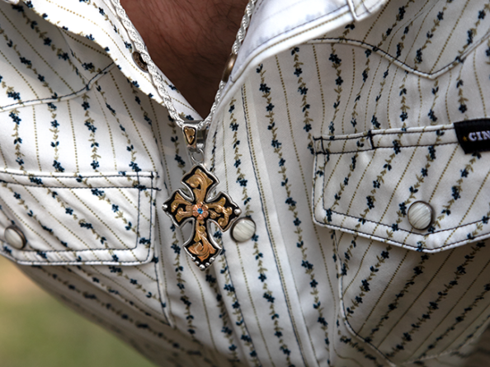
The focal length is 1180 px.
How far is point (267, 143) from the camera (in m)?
0.522
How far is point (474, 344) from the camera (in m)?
0.554
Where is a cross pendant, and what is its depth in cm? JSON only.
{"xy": [201, 213], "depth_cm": 52.5}
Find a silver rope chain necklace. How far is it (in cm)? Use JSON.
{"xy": [195, 134], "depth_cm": 52.1}
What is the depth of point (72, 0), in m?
0.515
